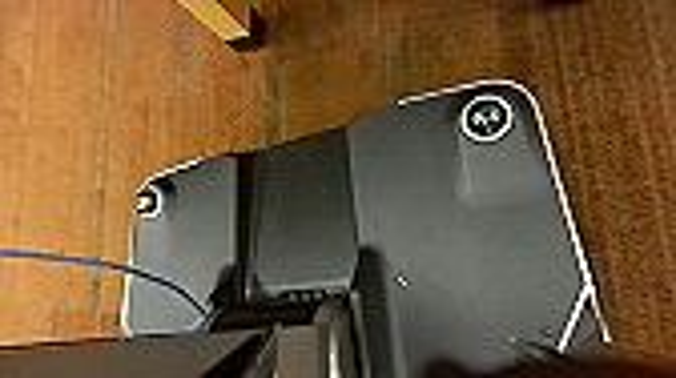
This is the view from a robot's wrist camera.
**What's the camera depth reading for pixel x=372, y=243?
a. 20.8 cm
b. 42.7 cm
c. 180.5 cm
d. 87.8 cm**
b

**What depth does the camera see pixel x=319, y=315 at?
a. 14.3 cm
b. 23.2 cm
c. 37.6 cm
d. 8.8 cm**
c

**Compute the depth of pixel x=569, y=70 in camera coordinates.
a. 14.7 cm
b. 64.6 cm
c. 7.0 cm
d. 30.9 cm**
b

**From the camera, how far is pixel x=613, y=126?
a. 292.7 cm
b. 61.1 cm
c. 103.1 cm
d. 173.7 cm**
b

